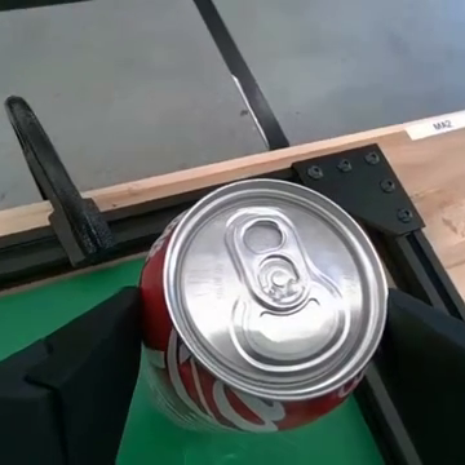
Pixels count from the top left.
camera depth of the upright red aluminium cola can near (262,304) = 3.7 inches.
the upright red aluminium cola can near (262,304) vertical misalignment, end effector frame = Up by 0.3 inches.
